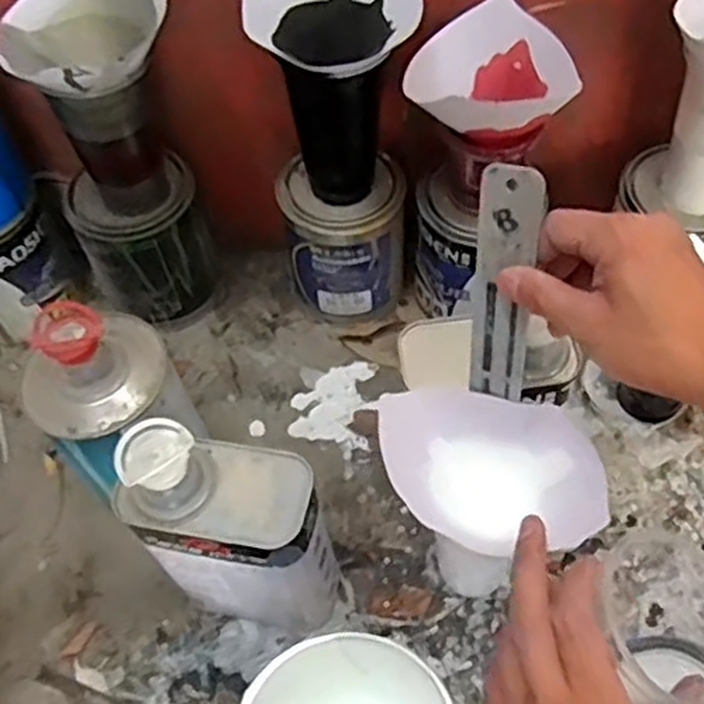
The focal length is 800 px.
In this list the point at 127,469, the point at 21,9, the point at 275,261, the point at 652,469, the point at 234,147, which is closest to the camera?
the point at 127,469

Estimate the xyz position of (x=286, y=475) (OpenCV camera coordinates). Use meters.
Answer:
(-0.039, 0.074, 0.487)

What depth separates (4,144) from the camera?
25.18 inches

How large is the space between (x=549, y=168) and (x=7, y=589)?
56.6 cm

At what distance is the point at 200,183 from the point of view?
2.421ft

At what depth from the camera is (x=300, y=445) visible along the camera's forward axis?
27.26 inches

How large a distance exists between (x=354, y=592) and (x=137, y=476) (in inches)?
9.37

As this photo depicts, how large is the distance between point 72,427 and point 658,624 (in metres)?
0.439

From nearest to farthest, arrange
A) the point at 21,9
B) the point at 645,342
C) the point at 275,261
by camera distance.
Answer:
the point at 645,342
the point at 21,9
the point at 275,261

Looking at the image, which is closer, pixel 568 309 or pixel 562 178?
pixel 568 309

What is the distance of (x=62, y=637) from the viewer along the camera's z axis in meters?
0.613

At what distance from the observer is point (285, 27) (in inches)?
22.94

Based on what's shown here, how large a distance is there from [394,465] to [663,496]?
0.980 ft

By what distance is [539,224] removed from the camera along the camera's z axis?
1.310 ft

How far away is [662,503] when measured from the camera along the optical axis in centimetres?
63.6

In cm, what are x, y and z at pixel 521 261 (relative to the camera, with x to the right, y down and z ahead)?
(8.9, -4.7, 41.4)

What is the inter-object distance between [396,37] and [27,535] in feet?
1.571

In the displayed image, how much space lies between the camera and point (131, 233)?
0.667 m

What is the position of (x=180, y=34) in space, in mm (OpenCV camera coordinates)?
(-128, -240, 621)

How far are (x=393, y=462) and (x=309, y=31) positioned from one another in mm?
327

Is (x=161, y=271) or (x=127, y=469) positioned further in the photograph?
(x=161, y=271)

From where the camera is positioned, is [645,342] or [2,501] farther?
[2,501]

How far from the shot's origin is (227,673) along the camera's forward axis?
594 mm
